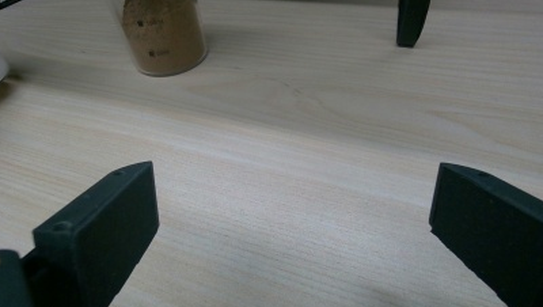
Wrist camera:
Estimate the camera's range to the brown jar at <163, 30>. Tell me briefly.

Estimated at 31.2 cm.

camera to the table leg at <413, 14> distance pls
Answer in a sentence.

That's 31.5 cm.

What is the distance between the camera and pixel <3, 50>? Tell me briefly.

About 42.6 cm.

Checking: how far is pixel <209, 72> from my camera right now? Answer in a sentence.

It's roughly 34.3 cm from the lens.

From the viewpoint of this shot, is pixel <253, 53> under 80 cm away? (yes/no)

Yes.

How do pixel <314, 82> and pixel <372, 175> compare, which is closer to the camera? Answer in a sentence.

Pixel <372, 175> is in front.

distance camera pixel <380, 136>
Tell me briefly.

Depth: 25.3 cm.

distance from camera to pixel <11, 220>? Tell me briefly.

Roughly 21.5 cm.

